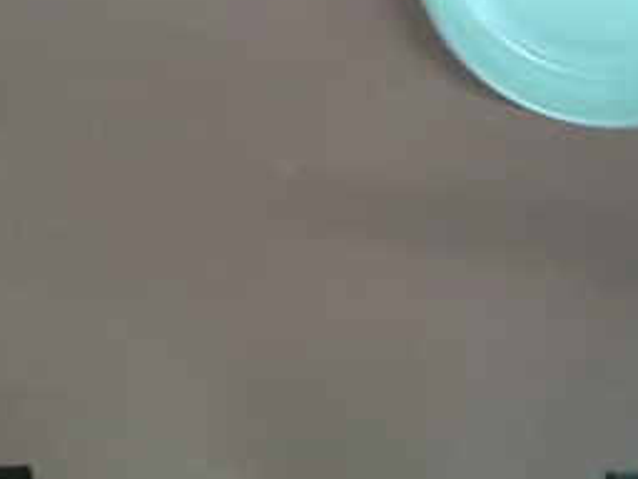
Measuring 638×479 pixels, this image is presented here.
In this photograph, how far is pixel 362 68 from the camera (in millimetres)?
477

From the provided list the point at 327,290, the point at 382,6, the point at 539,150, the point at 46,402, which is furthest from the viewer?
the point at 46,402

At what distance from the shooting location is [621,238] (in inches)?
20.29

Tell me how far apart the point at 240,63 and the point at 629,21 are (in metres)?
0.192

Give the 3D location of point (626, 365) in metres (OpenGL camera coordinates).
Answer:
(0.178, -0.072, -0.555)

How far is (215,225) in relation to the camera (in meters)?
0.525

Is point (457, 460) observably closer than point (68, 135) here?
No

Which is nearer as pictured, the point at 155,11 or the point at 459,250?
the point at 155,11

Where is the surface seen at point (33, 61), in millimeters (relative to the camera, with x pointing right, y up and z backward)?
(-141, 89, -484)

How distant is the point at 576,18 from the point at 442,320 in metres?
0.187

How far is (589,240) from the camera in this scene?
1.697 feet

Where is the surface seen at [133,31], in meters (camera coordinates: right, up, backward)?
(-0.091, 0.103, -0.474)

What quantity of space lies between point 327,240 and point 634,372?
19.7 cm

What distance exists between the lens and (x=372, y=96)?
48.3 centimetres

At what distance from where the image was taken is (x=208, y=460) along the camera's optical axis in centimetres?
60.3

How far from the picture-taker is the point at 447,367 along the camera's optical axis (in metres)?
0.562

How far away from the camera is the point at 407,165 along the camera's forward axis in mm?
501

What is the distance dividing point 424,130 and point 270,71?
84mm

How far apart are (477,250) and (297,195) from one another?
4.01 inches

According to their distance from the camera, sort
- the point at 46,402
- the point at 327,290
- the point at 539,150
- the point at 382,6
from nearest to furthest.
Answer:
the point at 382,6
the point at 539,150
the point at 327,290
the point at 46,402

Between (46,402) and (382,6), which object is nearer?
(382,6)

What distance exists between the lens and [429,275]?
533 millimetres

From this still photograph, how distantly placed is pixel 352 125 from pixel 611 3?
0.142 metres
